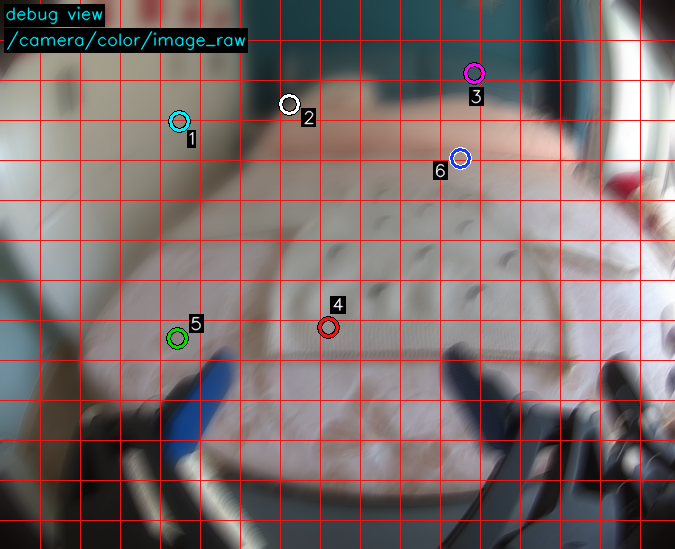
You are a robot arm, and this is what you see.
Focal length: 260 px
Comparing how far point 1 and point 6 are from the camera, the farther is point 1.
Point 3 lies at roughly one hundred twenty-four centimetres from the camera.
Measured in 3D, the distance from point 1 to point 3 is one hundred ninety-nine centimetres.
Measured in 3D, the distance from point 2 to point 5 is one hundred forty-three centimetres.
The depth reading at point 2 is one hundred twenty-six centimetres.
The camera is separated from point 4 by thirty-four centimetres.
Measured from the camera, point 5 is thirty-four centimetres away.
